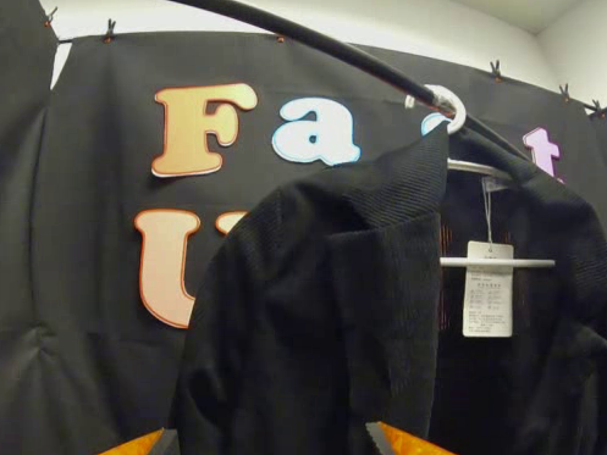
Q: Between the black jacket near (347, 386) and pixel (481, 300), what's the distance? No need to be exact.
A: 0.14 m.
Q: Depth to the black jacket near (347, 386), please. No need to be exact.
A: 0.30 m.
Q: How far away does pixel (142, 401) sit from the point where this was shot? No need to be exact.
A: 0.82 m.
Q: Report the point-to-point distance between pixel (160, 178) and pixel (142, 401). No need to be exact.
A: 0.65 m.
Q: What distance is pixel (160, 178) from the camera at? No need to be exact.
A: 0.94 m.
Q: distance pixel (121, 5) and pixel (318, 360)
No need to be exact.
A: 1.47 m.
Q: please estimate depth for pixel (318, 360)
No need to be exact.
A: 0.30 m.
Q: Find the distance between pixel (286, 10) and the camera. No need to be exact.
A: 1.32 m.
